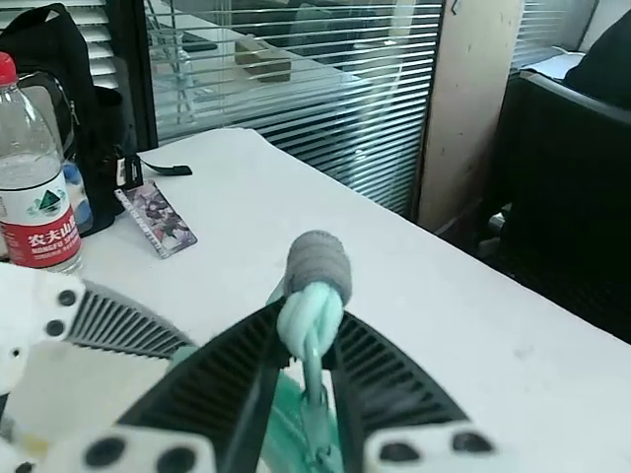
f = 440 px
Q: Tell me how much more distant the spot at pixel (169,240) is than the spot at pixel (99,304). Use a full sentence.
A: The extra depth of the spot at pixel (169,240) over the spot at pixel (99,304) is 34.6 cm.
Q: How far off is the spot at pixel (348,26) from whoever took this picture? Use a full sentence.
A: The depth of the spot at pixel (348,26) is 93.2 cm.
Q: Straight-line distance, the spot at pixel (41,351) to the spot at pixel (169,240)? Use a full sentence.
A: The 3D distance between the spot at pixel (41,351) and the spot at pixel (169,240) comes to 17.3 cm.
